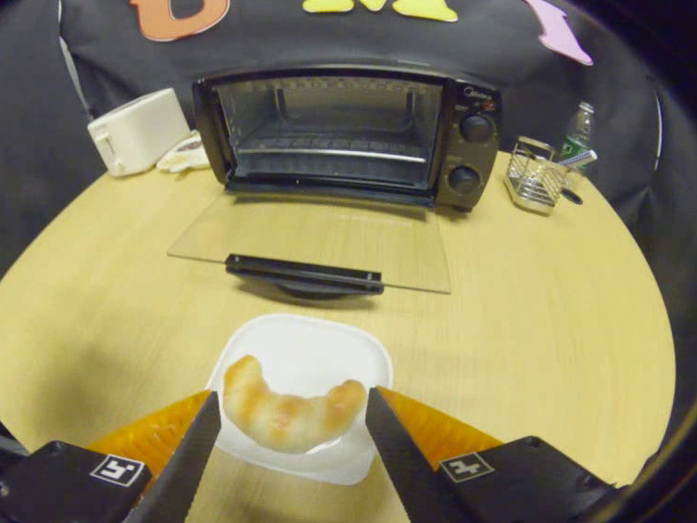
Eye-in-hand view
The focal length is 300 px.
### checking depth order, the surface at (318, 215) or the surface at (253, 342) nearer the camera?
the surface at (253, 342)

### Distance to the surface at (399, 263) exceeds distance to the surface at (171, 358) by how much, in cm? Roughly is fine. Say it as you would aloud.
ten centimetres

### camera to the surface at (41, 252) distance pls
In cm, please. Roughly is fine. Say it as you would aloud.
thirty-two centimetres

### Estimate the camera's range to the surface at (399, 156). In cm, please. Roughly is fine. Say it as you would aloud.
thirty-four centimetres

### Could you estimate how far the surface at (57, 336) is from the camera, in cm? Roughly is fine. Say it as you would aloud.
twenty-one centimetres

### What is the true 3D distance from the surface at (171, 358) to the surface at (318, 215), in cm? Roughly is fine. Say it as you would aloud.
twenty-five centimetres

